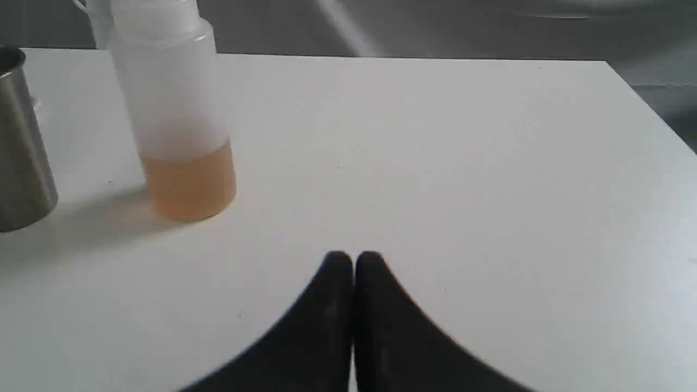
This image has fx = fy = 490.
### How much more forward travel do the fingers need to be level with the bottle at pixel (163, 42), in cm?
about 22.0 cm

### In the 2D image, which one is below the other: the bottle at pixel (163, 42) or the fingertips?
the fingertips

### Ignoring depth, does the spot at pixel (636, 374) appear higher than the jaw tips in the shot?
no

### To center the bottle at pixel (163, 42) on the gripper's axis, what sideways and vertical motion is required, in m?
left by 0.123 m / up by 0.038 m

